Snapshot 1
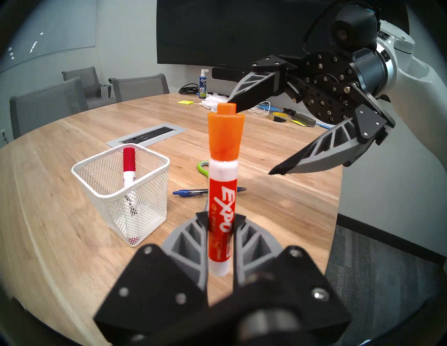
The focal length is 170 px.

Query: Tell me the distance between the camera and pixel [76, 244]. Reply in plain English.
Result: I'd estimate 21.2 cm.
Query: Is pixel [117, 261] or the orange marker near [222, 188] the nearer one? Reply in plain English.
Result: The orange marker near [222, 188] is nearer.
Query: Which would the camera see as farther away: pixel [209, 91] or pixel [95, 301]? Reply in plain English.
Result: My answer is pixel [209, 91].
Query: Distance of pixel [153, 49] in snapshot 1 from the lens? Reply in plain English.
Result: Estimated at 139.9 cm.
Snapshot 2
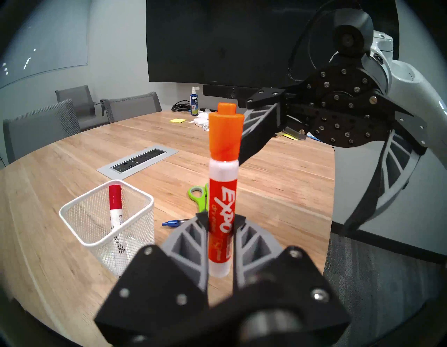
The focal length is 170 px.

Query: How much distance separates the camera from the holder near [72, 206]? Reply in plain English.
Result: Its depth is about 19.4 cm.
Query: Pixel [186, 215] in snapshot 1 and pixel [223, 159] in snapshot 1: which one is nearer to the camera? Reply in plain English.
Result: Pixel [223, 159] in snapshot 1 is in front.
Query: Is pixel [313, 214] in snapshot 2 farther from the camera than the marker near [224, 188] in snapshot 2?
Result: Yep
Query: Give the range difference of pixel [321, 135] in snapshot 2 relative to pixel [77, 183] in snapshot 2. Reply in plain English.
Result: That's about -24.5 cm.
